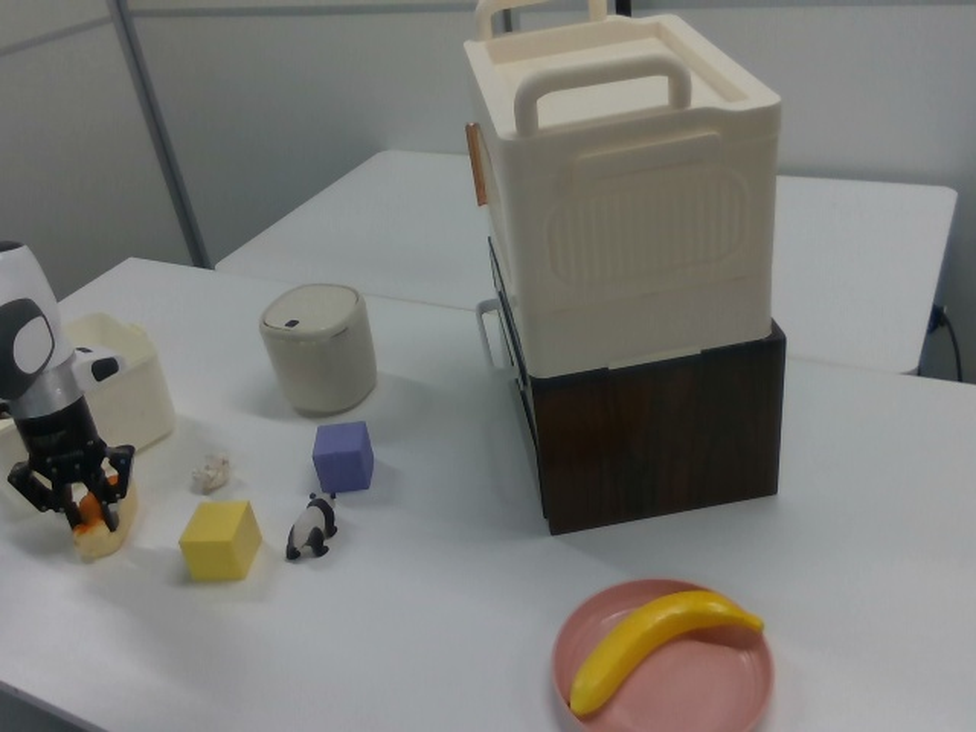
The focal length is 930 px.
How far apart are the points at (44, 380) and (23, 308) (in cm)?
9.6
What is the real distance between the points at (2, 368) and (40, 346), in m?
0.054
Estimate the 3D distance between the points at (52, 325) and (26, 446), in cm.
14.6
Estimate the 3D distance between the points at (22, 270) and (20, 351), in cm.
9.7
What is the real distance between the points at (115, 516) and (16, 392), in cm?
25.6
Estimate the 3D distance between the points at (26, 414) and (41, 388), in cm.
3.5
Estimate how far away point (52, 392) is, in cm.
97.0
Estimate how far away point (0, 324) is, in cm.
85.8
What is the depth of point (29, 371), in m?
0.883
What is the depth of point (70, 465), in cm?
104.1
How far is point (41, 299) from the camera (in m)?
0.942
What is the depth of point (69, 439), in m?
1.004
